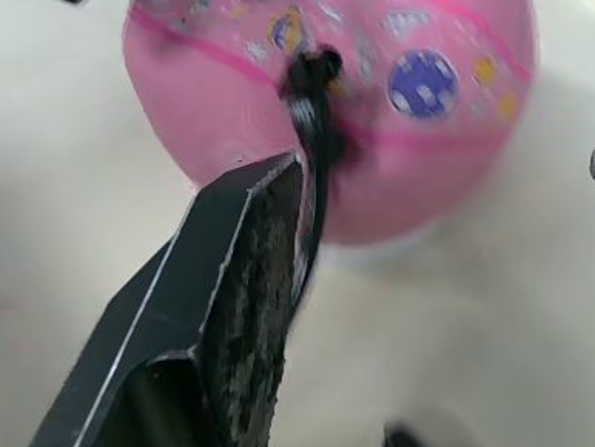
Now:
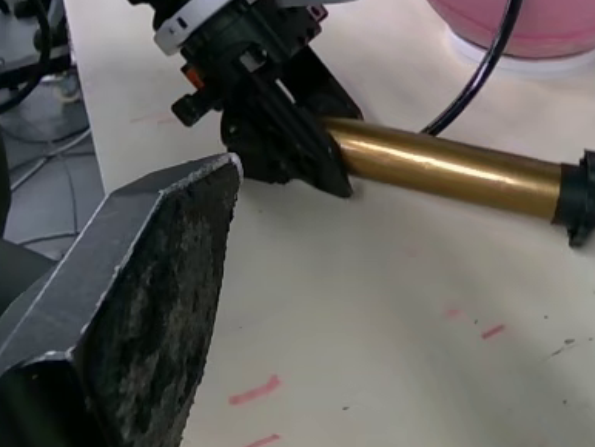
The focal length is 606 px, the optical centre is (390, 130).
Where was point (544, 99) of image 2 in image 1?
[381, 300]
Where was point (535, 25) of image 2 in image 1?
[351, 222]
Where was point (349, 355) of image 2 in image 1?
out of view
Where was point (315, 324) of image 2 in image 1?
out of view
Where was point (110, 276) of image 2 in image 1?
on the gripper
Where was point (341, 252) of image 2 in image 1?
out of view
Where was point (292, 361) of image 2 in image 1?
out of view
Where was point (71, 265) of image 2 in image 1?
on the gripper
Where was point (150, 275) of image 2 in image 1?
on the gripper
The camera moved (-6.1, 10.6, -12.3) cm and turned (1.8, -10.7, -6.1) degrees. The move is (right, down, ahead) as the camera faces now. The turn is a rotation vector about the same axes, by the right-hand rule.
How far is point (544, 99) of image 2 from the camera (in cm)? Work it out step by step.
Same point in image 1: (381, 300)
Lens distortion: small
With the camera's turn undone = (381, 300) rotated by (-1.8, 10.7, 6.1) degrees = (476, 327)
Parallax in y = 327 - 99 = 228 px
Pixels from centre = 327 - 130 = 197 px
Depth = (focal length * move down - pixels from centre * move ahead) / parallax = (606 * 10.6 - 197 * (-12.3)) / 228 = (6423.6 - (-2423.1)) / 228 = 8846.7 / 228 = 38.8 cm
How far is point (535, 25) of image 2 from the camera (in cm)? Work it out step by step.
Same point in image 1: (351, 222)
Lens distortion: small
With the camera's turn undone = (351, 222) rotated by (-1.8, 10.7, 6.1) degrees = (454, 243)
Parallax in y = 243 - 25 = 218 px
Pixels from centre = 243 - 130 = 113 px
Depth = (focal length * move down - pixels from centre * move ahead) / parallax = (606 * 10.6 - 113 * (-12.3)) / 218 = (6423.6 - (-1389.9)) / 218 = 7813.5 / 218 = 35.8 cm
